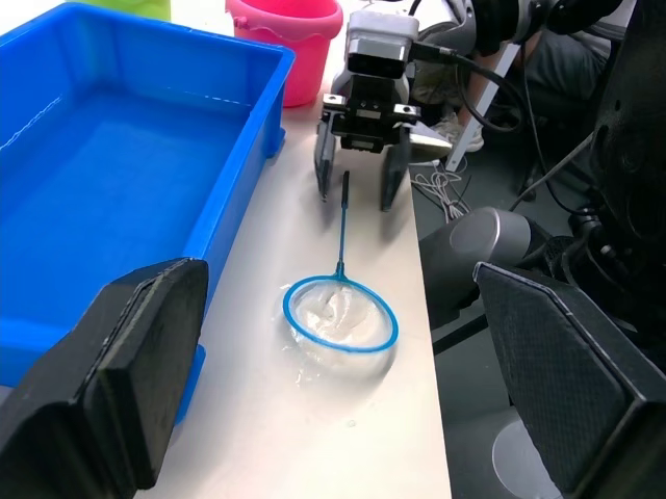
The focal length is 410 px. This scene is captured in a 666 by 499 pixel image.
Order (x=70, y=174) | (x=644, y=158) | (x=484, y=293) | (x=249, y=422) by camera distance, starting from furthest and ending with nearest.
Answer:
1. (x=70, y=174)
2. (x=644, y=158)
3. (x=249, y=422)
4. (x=484, y=293)

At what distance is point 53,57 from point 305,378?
12.14 inches

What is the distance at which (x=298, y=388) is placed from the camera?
0.23 metres

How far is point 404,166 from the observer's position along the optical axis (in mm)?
315

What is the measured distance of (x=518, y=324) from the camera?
8.3cm

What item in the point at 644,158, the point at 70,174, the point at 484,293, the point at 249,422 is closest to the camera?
the point at 484,293

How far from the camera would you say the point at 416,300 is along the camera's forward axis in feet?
0.93

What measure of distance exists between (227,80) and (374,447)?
0.30 metres

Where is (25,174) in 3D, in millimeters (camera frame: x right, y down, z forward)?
(-215, -54, 292)

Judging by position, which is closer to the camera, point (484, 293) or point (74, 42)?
point (484, 293)

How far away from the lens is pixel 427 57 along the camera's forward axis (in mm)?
330

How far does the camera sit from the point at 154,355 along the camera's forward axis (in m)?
0.07

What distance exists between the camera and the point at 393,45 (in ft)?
0.95

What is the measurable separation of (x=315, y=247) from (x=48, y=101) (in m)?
0.23

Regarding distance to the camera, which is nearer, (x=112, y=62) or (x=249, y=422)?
(x=249, y=422)

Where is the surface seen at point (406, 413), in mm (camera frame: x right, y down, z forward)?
(44, 91, 226)

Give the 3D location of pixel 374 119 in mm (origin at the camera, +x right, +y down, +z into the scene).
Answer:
(39, -107, 333)

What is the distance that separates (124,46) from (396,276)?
11.32 inches

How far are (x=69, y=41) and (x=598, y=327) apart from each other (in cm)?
40.2

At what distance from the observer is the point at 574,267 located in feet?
1.14

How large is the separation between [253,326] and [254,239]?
74 mm

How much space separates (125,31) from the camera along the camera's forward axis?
0.33 metres

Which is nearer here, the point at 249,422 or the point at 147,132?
the point at 249,422
